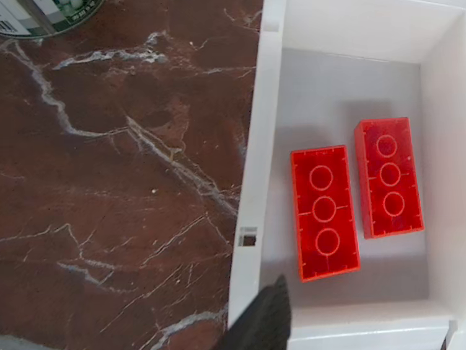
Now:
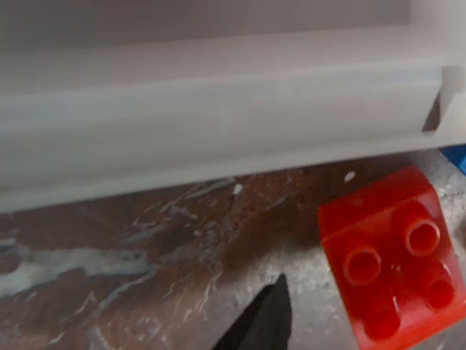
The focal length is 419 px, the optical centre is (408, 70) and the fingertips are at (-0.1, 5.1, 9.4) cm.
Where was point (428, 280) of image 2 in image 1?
out of view
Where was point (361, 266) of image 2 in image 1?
out of view
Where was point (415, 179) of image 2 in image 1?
out of view
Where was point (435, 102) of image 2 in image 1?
[445, 337]
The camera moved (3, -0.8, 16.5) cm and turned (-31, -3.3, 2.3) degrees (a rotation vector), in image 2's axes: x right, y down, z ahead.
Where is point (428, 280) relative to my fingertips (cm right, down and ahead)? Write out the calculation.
Match in image 1: out of view, so can't triangulate
Depth by eye ~ 10.8 cm
Right of the camera ~ 0.5 cm
Down from the camera ~ 5.1 cm
From the fingertips = (right, down, depth) - fingertips = (0.5, 5.1, 10.8) - (-0.1, 5.1, 9.4) = (0.6, 0.0, 1.4) cm
Between the fingers? maybe
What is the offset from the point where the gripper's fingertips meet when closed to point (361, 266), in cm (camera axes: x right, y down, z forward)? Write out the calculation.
Match in image 1: out of view, so can't triangulate
Depth by eye ~ 10.5 cm
Right of the camera ~ -1.2 cm
Down from the camera ~ 4.6 cm
From the fingertips = (right, down, depth) - fingertips = (-1.2, 4.6, 10.5) - (-0.1, 5.1, 9.4) = (-1.1, -0.5, 1.1) cm
Between the fingers? maybe
